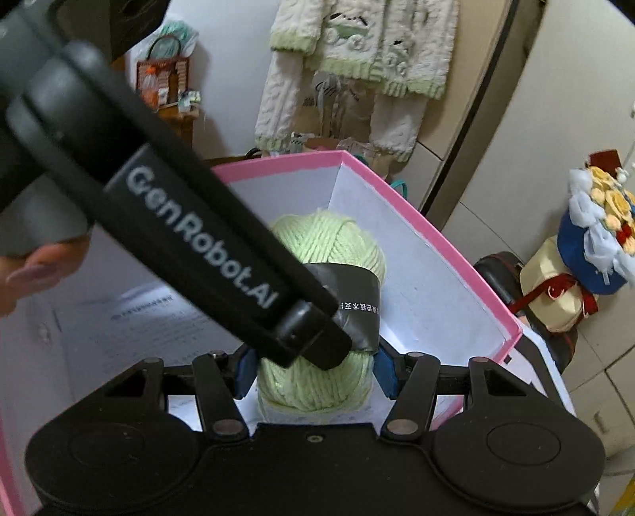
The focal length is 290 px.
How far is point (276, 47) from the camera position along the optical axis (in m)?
0.592

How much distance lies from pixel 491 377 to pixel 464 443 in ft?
0.134

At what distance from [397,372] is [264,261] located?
0.072 m

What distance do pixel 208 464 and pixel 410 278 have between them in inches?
7.86

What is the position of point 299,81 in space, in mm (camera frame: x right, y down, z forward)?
(-46, -565, 727)

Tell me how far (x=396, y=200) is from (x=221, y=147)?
4.586 ft

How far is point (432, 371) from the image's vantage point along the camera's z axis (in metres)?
0.086

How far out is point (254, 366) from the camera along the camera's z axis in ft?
0.394

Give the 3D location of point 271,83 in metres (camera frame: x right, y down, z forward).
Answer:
(-0.127, -0.560, 0.729)

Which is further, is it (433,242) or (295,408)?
(433,242)

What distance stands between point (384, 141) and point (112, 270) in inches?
40.21

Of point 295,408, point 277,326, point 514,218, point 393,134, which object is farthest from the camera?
point 393,134

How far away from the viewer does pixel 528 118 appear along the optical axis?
533 millimetres

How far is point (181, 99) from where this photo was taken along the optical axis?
88.4cm

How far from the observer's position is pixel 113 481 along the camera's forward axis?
3.3cm

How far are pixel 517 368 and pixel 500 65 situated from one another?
937 millimetres

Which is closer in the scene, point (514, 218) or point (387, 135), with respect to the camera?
point (514, 218)

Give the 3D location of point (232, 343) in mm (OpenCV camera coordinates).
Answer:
(-66, 54, 229)

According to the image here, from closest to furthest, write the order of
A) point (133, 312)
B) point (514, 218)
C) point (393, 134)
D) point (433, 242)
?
1. point (433, 242)
2. point (133, 312)
3. point (514, 218)
4. point (393, 134)

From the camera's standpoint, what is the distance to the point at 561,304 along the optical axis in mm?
445

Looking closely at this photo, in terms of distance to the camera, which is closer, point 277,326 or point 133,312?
point 277,326

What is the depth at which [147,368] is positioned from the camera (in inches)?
3.05

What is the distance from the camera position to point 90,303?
0.200 meters
